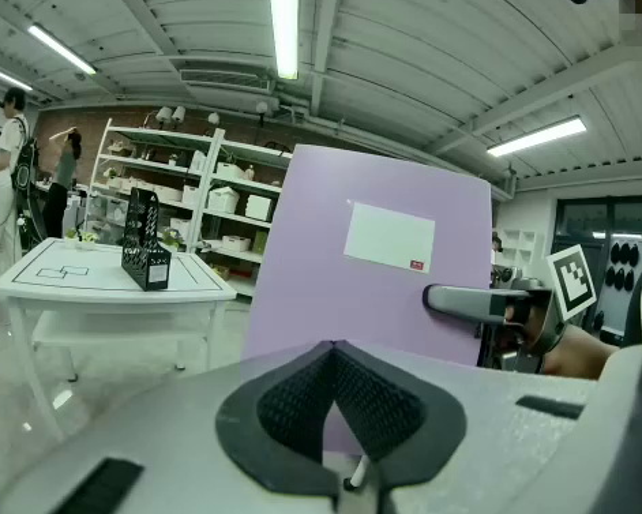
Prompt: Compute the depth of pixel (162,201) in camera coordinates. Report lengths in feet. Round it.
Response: about 7ft

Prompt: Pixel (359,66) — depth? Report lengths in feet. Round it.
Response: about 6ft

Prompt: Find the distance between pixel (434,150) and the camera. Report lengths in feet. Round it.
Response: about 9ft

